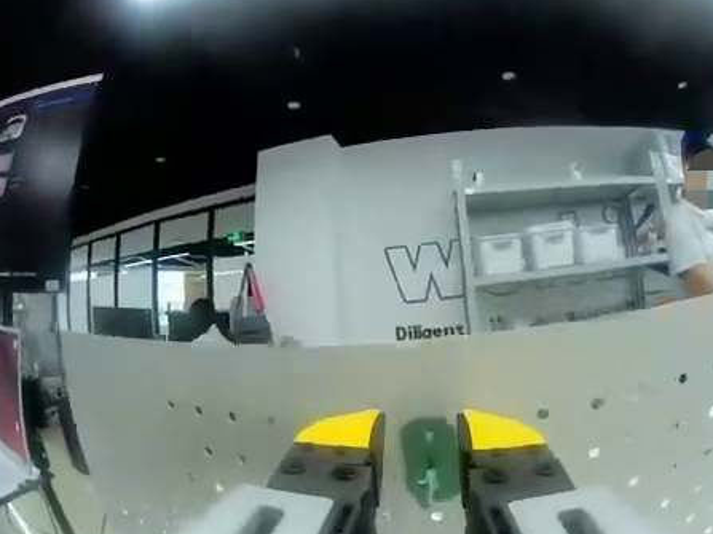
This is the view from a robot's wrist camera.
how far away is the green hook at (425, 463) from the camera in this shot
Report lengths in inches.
5 inches.

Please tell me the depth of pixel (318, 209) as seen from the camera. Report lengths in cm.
273 centimeters.

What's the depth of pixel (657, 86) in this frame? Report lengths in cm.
170 centimeters.

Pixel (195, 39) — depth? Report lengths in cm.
166 centimeters.

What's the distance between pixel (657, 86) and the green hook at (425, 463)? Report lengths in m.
3.39 meters.

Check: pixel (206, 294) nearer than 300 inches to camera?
Yes.

